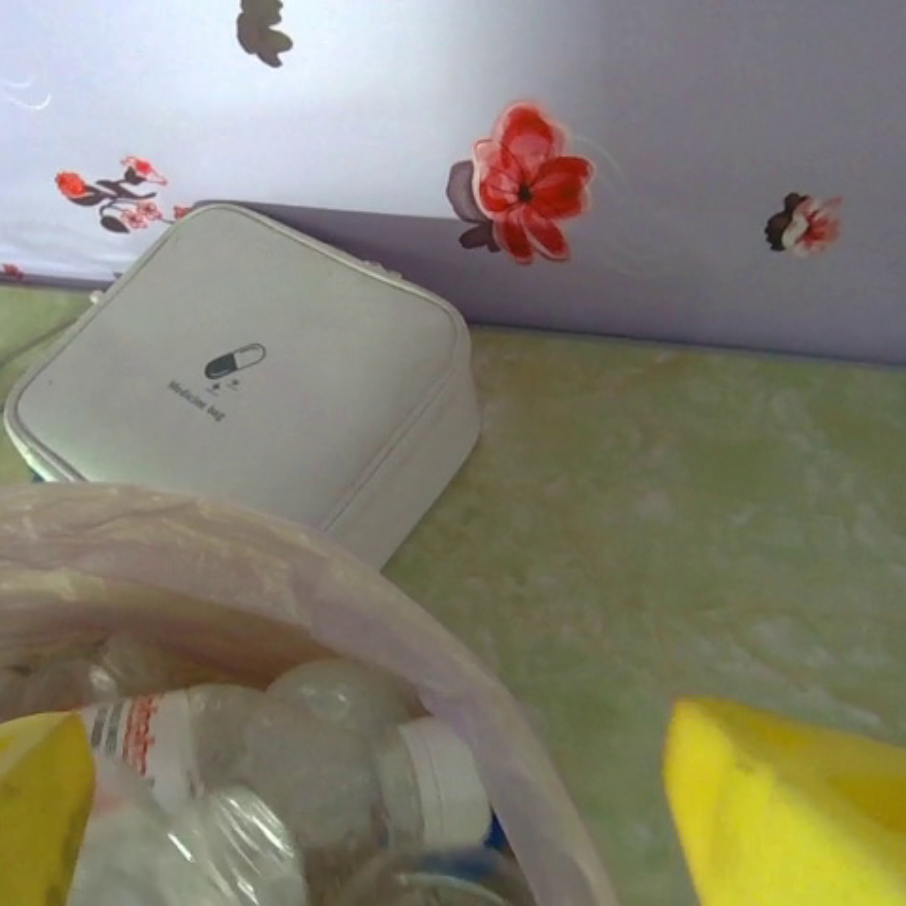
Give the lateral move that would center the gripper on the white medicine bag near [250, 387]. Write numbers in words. left three inches
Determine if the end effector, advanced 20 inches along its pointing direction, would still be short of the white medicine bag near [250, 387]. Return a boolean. false
